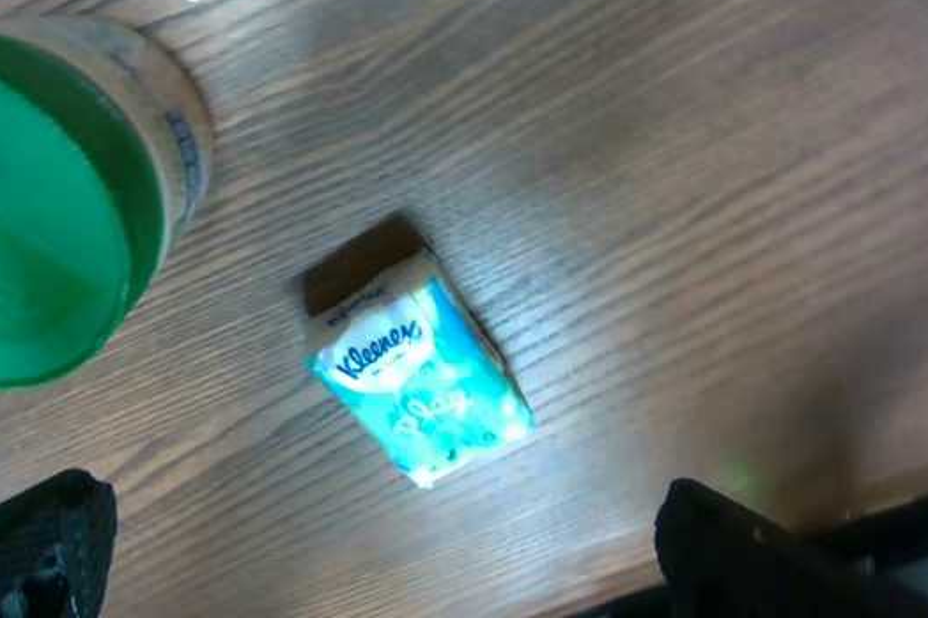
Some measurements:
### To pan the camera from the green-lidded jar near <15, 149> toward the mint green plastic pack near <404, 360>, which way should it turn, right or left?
right

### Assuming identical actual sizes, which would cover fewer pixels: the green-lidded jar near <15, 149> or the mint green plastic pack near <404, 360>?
the mint green plastic pack

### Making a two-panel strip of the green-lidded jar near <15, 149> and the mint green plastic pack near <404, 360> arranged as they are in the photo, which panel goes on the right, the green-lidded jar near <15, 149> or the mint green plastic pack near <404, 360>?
the mint green plastic pack

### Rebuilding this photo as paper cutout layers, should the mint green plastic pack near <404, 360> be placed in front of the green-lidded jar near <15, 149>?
no

